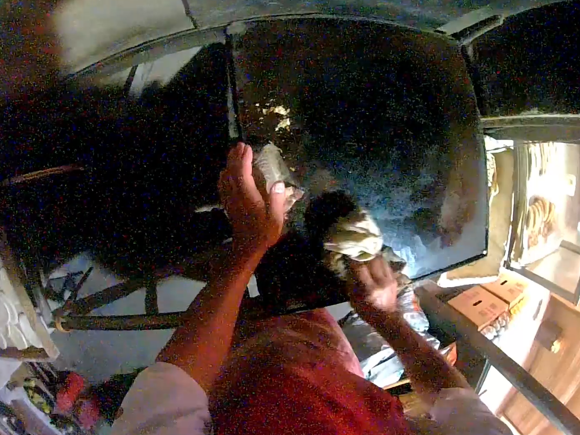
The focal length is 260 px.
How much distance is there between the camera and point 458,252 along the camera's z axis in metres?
0.541

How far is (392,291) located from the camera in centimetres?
43.4

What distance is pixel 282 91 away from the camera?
436 mm

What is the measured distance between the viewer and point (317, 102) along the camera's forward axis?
444 mm

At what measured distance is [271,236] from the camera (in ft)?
1.287

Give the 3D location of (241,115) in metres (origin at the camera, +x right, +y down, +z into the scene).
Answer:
(-0.089, -0.189, 0.440)

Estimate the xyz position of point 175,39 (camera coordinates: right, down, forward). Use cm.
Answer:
(-24.3, -38.5, 41.2)

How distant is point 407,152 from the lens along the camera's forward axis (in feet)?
1.593

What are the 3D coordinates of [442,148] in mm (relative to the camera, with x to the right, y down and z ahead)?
(348, -159, 495)

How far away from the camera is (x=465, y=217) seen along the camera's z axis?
0.529 m

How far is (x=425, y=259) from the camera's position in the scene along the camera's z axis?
1.736 ft

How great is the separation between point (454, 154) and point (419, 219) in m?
0.183

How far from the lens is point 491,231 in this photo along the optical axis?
812mm
